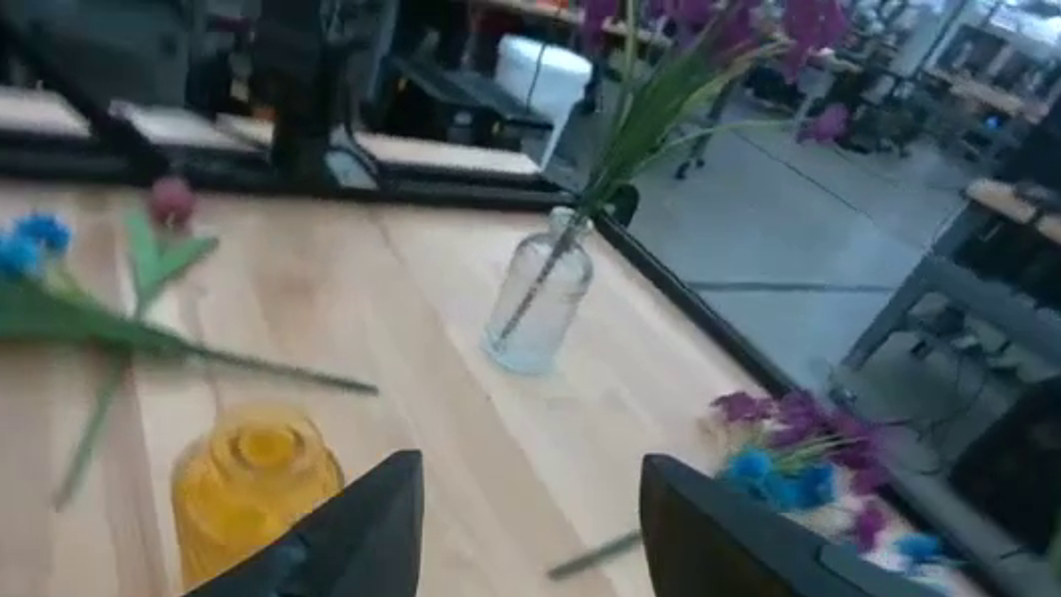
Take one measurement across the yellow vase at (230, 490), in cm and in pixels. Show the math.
Actual size ≈ 6.7 cm
Endpoints: (176, 525), (319, 434)
Size in pixels = √((319 - 176)² + (525 - 434)²) = 169 px
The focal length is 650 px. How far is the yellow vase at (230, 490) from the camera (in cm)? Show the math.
Depth = focal length · actual size / size in pixels = 650 · 6.7 / 169 = 25.8 cm
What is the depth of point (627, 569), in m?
0.403
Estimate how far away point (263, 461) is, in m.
0.262
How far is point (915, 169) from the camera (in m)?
5.266
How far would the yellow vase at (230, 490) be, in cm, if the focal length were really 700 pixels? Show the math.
Depth = focal length · actual size / size in pixels = 700 · 6.7 / 169 = 27.8 cm
